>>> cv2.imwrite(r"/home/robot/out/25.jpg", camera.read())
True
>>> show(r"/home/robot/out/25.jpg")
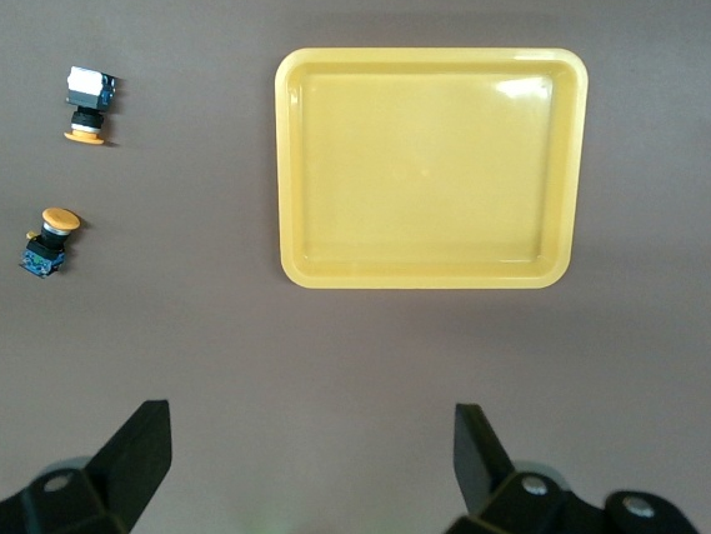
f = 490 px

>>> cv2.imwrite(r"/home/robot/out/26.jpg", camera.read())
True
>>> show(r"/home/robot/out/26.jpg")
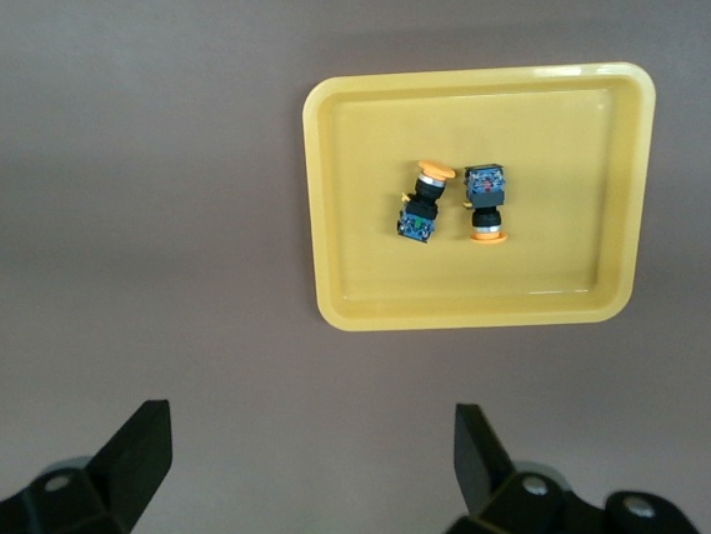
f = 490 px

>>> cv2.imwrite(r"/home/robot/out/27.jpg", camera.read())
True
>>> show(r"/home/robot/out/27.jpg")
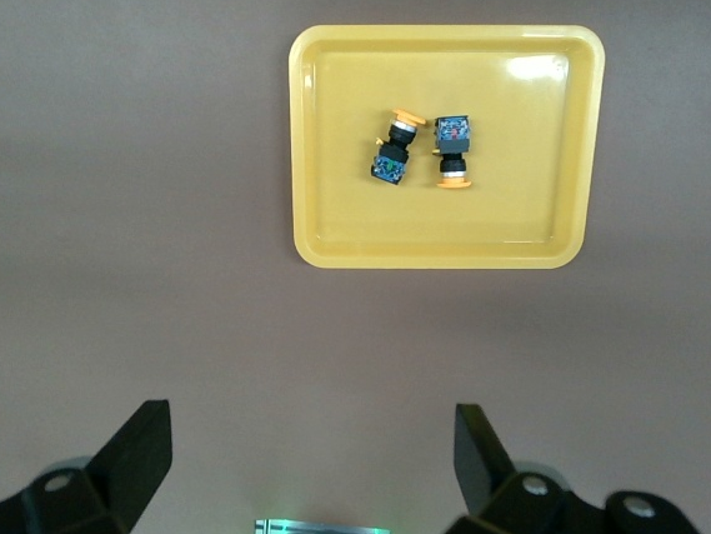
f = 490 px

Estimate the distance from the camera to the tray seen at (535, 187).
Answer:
About 56.6 centimeters
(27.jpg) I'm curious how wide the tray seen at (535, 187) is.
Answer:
About 33.5 centimeters
